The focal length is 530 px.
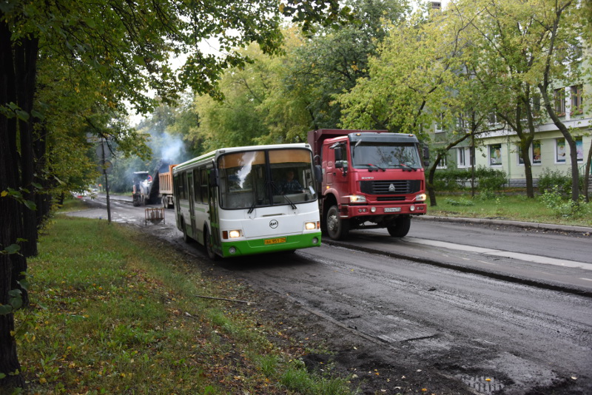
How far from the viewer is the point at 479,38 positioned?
1011 inches

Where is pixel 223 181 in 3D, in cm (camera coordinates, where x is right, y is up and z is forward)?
(-154, 34, 1121)

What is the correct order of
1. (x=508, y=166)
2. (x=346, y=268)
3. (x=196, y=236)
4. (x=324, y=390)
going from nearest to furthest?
(x=324, y=390) → (x=346, y=268) → (x=196, y=236) → (x=508, y=166)

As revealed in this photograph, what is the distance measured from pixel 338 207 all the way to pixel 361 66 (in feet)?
56.0

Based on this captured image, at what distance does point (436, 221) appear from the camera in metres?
20.7

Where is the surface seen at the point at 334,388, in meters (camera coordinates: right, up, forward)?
(0.32, -1.60, 4.40)

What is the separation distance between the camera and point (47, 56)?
1099cm

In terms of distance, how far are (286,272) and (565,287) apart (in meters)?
5.06

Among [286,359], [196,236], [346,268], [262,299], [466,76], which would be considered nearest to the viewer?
[286,359]

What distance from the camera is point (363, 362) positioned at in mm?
5316

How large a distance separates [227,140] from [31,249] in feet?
111

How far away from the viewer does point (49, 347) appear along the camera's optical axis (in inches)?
187

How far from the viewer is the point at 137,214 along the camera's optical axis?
33.2 m

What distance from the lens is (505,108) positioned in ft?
87.6

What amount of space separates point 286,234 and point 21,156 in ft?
17.4

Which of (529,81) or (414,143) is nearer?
(414,143)

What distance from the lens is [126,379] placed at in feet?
13.6

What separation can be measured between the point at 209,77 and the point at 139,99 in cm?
235

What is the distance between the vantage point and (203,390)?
4.05 meters

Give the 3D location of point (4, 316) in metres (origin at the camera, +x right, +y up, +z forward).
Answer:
(-2.01, -0.82, 3.62)

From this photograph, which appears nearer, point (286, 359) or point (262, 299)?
point (286, 359)

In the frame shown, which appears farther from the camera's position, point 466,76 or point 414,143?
point 466,76

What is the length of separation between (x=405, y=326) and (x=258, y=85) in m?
38.2
